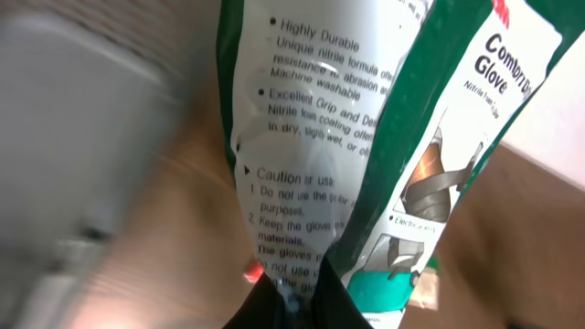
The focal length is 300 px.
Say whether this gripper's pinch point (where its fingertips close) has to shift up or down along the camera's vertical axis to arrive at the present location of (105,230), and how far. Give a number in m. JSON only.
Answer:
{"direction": "down", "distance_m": 0.053}

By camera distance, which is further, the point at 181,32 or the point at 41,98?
the point at 181,32

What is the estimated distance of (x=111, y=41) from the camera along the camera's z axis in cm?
42.0

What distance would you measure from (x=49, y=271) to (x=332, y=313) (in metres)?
0.439

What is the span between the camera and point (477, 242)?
64.8 cm

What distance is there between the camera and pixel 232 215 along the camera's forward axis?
0.458 meters

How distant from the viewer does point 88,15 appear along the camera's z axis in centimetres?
41.8

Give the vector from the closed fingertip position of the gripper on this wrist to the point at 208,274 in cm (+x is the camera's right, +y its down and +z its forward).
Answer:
(-12.3, 12.5, 33.2)

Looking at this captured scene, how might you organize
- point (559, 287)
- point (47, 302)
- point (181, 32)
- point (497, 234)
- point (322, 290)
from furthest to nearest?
point (559, 287) → point (497, 234) → point (181, 32) → point (47, 302) → point (322, 290)

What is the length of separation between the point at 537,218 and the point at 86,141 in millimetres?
981

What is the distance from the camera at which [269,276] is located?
2.88 inches

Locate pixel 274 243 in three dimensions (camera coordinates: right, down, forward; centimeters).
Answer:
(-0.5, 1.9, 7.1)

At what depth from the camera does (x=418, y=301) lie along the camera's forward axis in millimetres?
548

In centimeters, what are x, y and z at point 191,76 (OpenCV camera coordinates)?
(-16.8, -14.4, 48.1)

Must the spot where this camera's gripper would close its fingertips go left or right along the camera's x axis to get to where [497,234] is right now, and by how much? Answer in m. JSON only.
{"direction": "right", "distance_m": 0.470}

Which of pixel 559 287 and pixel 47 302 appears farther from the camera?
pixel 559 287

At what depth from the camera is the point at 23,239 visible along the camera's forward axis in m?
0.354

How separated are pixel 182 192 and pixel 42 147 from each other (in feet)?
0.587

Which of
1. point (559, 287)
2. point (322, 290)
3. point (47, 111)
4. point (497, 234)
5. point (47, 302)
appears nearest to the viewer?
point (322, 290)

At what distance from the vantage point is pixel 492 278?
64.4 cm

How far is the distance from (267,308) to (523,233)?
0.875m

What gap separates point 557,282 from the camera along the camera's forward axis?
72.6 centimetres

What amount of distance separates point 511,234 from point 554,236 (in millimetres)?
171

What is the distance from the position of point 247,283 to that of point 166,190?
18.2 cm

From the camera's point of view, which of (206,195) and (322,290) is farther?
(206,195)

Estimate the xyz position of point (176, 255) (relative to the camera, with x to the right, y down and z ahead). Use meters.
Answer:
(-0.166, 0.128, 0.416)

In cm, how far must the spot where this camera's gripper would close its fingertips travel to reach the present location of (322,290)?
2.8
